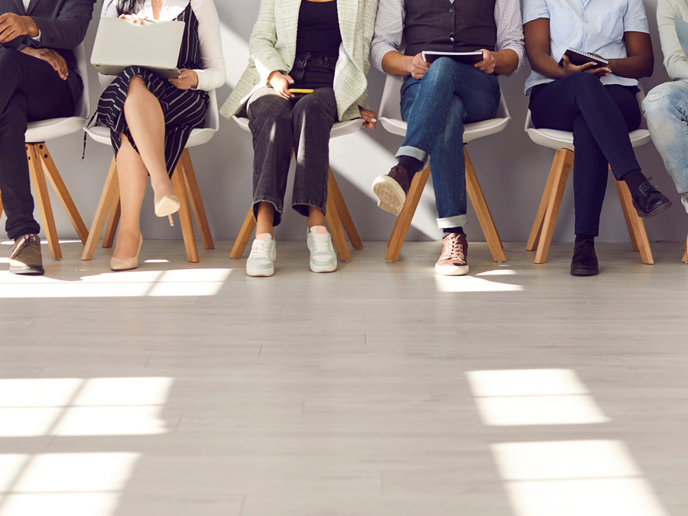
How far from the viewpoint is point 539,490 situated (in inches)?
47.8

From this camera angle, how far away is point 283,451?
4.41ft

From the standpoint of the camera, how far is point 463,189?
2872mm

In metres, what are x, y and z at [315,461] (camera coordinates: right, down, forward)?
(-0.05, 0.34, 1.31)

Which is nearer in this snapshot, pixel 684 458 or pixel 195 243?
pixel 684 458

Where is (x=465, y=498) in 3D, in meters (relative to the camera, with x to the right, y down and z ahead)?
(0.18, 0.36, 1.19)

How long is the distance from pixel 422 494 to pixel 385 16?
2303mm

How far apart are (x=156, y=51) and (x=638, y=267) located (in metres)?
1.92

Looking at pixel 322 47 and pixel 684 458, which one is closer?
pixel 684 458

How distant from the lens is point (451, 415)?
59.1 inches

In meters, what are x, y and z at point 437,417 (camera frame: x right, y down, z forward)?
(0.18, 0.30, 1.49)

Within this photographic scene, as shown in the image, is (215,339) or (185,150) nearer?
(215,339)

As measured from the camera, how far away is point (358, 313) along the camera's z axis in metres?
2.25

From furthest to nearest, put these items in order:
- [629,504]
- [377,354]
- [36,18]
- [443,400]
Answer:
[36,18] > [377,354] > [443,400] > [629,504]

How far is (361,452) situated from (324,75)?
6.62ft

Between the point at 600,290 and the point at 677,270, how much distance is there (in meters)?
0.51

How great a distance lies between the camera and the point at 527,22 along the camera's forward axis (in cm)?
312

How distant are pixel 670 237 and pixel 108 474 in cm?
291

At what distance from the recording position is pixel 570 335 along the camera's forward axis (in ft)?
6.65

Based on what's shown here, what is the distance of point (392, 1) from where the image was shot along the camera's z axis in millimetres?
3094

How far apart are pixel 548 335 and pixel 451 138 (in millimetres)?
1044

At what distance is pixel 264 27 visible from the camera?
309 centimetres

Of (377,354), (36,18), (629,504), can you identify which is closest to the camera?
(629,504)
